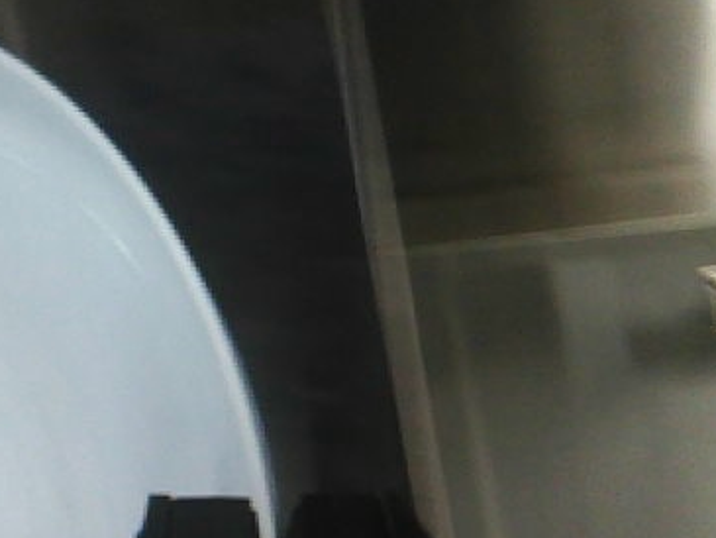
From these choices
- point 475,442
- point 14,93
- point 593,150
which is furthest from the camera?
point 475,442

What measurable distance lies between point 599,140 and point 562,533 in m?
0.463

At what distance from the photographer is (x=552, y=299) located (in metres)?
1.108

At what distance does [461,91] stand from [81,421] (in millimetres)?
634

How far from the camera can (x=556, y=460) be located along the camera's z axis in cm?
104.7

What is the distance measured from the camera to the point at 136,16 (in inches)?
11.36

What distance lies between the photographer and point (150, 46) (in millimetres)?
286

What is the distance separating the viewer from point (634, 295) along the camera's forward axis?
43.55 inches

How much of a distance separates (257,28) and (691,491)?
883mm

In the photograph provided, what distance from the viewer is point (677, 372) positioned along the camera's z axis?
1.076 meters

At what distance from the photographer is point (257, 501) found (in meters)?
0.117

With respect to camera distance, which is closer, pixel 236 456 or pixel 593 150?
pixel 236 456

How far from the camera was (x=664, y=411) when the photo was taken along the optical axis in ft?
3.487

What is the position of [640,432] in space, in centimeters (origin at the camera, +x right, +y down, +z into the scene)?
(29.5, 17.3, 105.5)

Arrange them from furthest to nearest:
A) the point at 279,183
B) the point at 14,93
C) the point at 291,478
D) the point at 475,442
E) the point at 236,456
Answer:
the point at 475,442, the point at 279,183, the point at 291,478, the point at 14,93, the point at 236,456

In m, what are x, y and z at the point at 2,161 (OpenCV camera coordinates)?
(-0.061, -0.018, 0.164)

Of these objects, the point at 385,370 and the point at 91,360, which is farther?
the point at 385,370

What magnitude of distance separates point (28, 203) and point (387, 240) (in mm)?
121

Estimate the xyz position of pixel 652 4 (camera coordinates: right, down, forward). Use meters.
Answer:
(0.223, -0.202, 0.783)

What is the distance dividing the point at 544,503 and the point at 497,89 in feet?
1.562

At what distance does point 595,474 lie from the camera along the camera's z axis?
3.417 ft

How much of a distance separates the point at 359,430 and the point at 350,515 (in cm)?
14.4
